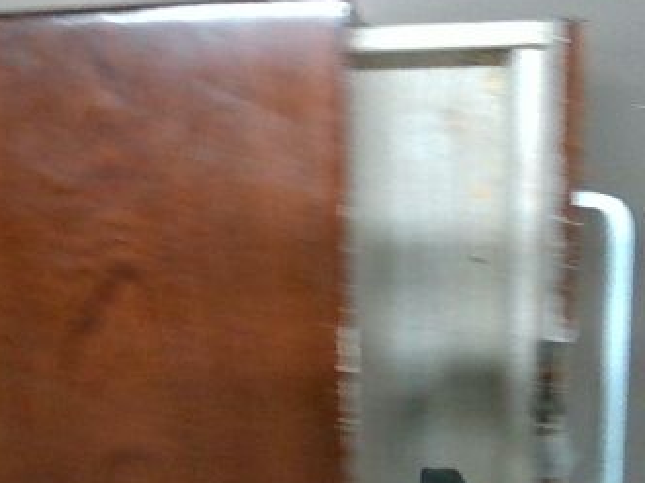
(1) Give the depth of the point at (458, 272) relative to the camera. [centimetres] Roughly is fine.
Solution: 41 centimetres.
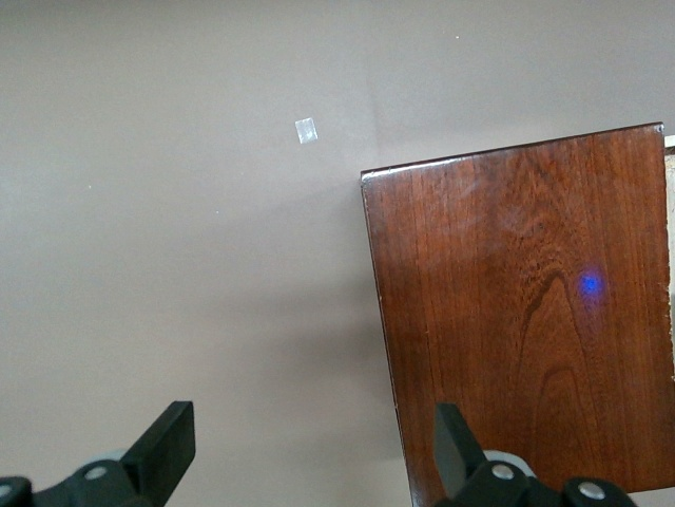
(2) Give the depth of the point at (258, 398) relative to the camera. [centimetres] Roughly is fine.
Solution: 61 centimetres.
